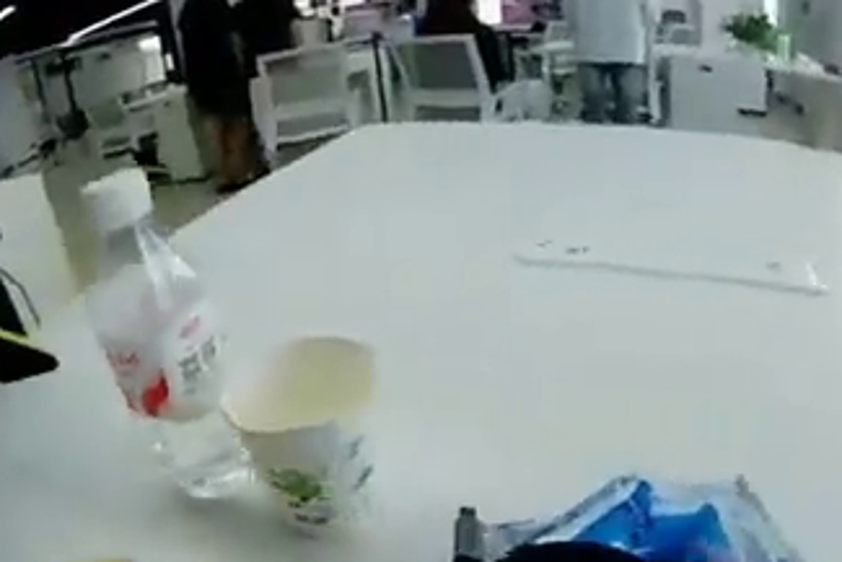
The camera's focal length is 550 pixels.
(1) If you cropped inward from the left edge of this photo, which would be cut off first, the cap at (x=120, y=198) or the paper cup?
Solution: the cap
(2) If the cap at (x=120, y=198) drifted to the right in the image and the paper cup didn't move, would the two get closer horizontally?
Solution: yes
(3) With scissors working down from the picture's top, which of the paper cup or the cap at (x=120, y=198) do they reach first?
Solution: the cap
